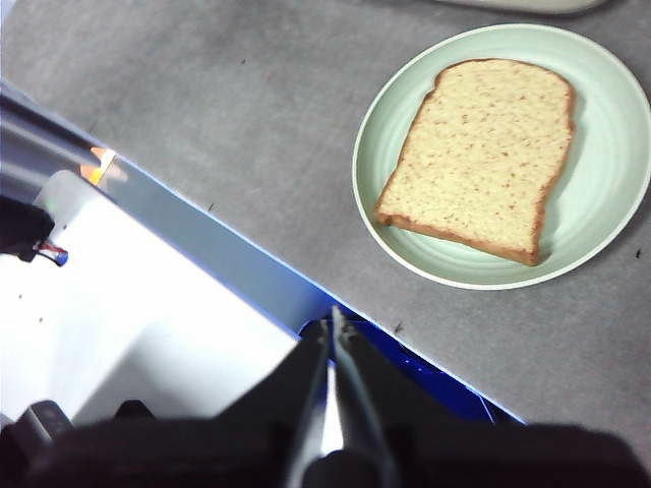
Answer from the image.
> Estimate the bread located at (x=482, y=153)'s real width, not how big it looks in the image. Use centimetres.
10.9 cm or so.
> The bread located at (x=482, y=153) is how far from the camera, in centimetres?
That's 32.1 cm.
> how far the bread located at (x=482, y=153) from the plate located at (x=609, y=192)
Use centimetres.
Roughly 8.3 cm.
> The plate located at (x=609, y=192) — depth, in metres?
That's 0.295 m.
